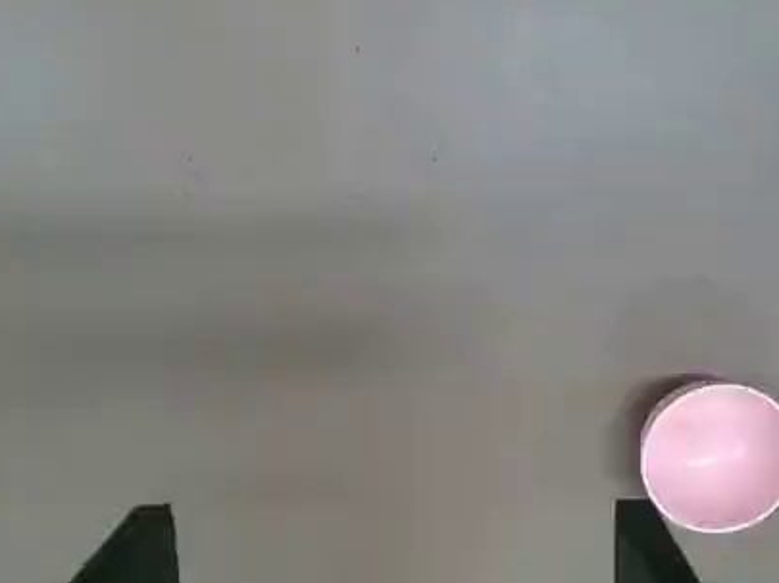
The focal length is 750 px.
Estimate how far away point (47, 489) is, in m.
0.63
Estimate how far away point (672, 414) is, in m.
0.61
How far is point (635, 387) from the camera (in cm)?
61.1
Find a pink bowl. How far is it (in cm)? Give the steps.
Position in the image: (720, 455)
Edges: (720, 383), (720, 532)
Size in the image = 532 - 383 = 149 px
Real size: about 12.4 cm
Depth = focal length * real size / size in the image = 750 * 12.4 / 149 = 62.4 cm
